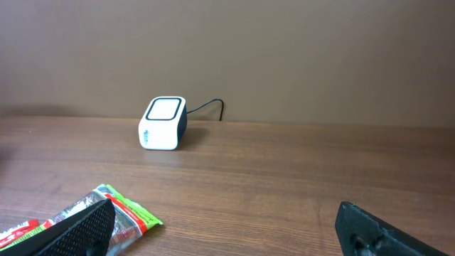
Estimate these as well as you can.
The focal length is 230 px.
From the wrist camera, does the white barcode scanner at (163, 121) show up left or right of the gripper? left
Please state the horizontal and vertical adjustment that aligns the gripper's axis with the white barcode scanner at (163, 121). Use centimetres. left: 13.6, down: 12.6
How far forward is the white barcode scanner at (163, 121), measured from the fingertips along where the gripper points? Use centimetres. 38.8
